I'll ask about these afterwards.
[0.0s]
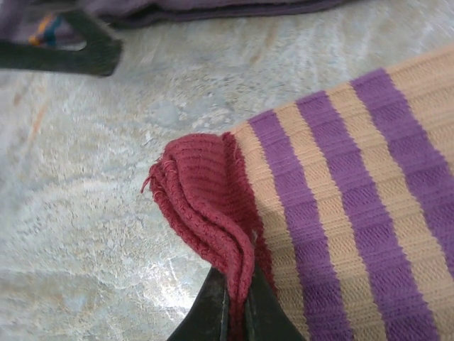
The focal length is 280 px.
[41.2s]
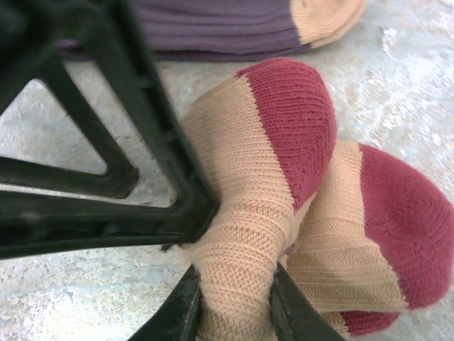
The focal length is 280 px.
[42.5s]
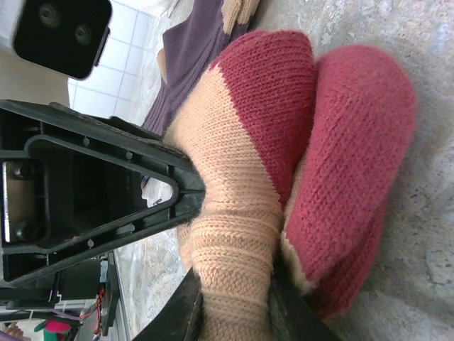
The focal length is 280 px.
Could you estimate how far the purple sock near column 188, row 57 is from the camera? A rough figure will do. 22 cm, roughly.
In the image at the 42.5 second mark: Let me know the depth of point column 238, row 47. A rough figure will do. 8 cm or so.
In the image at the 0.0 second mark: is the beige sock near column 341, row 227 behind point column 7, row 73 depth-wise no
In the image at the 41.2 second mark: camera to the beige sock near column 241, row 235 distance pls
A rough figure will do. The depth is 7 cm.
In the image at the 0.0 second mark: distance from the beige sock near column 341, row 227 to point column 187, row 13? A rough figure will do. Roughly 15 cm.
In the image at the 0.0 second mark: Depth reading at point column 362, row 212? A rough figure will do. 9 cm from the camera.
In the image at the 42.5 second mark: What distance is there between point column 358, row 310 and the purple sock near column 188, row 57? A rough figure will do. I get 21 cm.
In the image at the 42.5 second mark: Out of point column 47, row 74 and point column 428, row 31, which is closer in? Looks like point column 428, row 31.
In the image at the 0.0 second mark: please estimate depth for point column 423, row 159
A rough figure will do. The camera is 9 cm from point column 423, row 159.
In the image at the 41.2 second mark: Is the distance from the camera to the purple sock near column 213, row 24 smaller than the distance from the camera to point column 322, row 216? no
